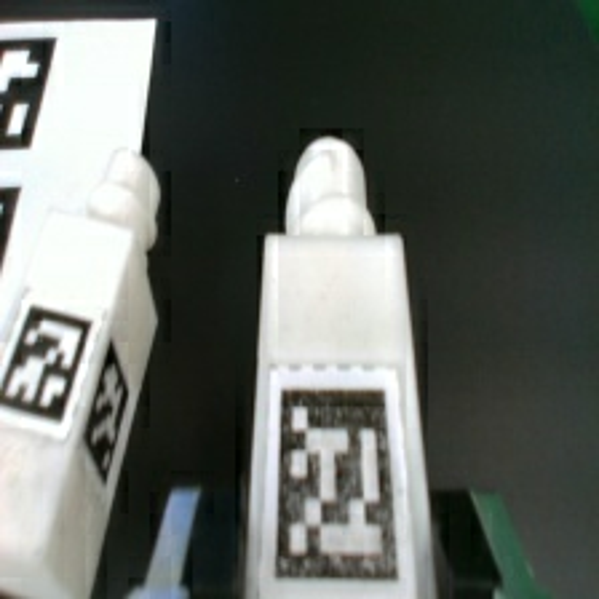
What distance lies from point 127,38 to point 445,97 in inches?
6.23

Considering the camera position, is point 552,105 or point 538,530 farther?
point 552,105

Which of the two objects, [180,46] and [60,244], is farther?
[180,46]

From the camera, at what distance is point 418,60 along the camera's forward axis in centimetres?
21.7

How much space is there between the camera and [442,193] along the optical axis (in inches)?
7.22

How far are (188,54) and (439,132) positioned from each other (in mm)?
124

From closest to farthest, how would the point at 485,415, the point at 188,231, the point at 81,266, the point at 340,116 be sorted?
the point at 81,266, the point at 485,415, the point at 188,231, the point at 340,116

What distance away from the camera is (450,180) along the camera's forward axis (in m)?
0.186

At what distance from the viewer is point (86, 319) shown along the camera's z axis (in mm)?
117

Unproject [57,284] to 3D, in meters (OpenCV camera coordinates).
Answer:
(-0.070, -0.002, 0.121)

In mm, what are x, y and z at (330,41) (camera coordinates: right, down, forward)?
(14, -74, 220)

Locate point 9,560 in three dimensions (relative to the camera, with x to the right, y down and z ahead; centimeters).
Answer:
(-6.7, 3.4, 9.6)

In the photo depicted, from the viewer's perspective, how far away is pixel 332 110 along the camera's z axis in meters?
0.200

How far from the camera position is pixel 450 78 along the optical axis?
21.2cm

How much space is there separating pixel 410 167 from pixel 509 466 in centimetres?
8.2

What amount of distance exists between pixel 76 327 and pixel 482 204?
156 millimetres

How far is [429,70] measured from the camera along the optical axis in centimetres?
21.4

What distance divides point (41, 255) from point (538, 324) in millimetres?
171

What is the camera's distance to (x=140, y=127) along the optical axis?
7.51 inches

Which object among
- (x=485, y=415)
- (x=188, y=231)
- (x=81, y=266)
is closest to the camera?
(x=81, y=266)

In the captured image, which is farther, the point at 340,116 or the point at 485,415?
the point at 340,116

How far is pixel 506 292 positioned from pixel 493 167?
4.1 cm

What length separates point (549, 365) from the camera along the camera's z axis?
0.156m
